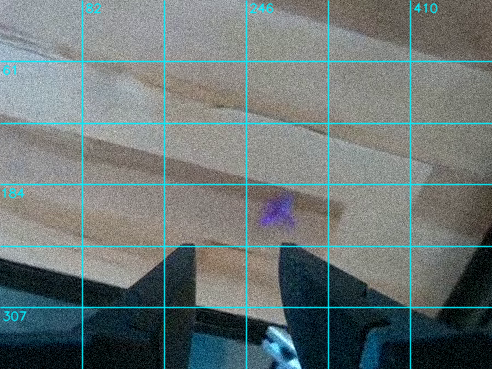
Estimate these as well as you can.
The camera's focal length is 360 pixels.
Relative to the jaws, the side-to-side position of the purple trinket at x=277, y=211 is 3cm to the right.
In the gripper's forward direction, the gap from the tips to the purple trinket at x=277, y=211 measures 10cm.
